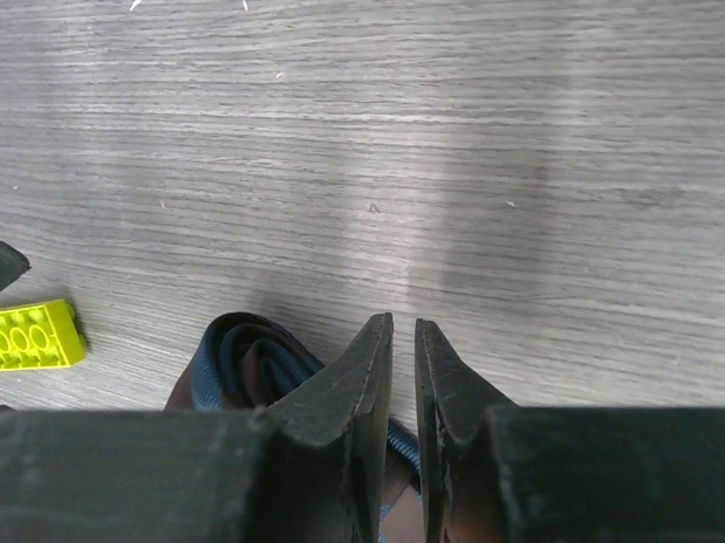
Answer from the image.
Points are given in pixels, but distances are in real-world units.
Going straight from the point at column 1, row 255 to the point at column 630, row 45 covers 212 mm.
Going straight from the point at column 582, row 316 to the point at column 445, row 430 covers 97 mm.
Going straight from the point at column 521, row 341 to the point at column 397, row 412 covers 58 mm.
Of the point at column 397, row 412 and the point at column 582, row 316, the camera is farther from the point at column 397, row 412.
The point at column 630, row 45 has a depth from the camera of 123 mm.
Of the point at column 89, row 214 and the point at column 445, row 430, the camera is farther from the point at column 89, row 214.
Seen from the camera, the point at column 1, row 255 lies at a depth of 189 mm.
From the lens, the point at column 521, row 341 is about 159 mm away.
